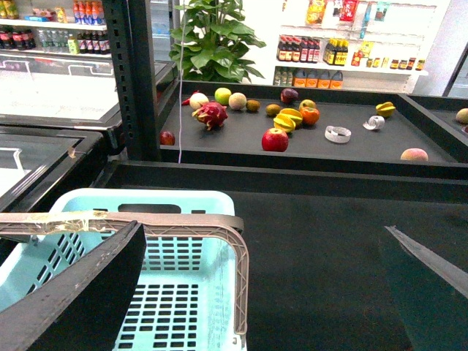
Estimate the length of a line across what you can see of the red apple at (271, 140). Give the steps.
Real size ≈ 9.3 cm
Opposite edges: (262, 140), (288, 140)
Apparent size = 288 - 262 = 26 px
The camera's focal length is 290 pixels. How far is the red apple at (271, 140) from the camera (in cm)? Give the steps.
Depth = focal length × real size / apparent size = 290 × 9.3 / 26 = 103.7 cm
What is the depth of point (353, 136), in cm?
123.2
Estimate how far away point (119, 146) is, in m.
0.832
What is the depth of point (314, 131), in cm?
125.4
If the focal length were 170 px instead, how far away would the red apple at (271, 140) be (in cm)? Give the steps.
Depth = focal length × real size / apparent size = 170 × 9.3 / 26 = 60.8 cm
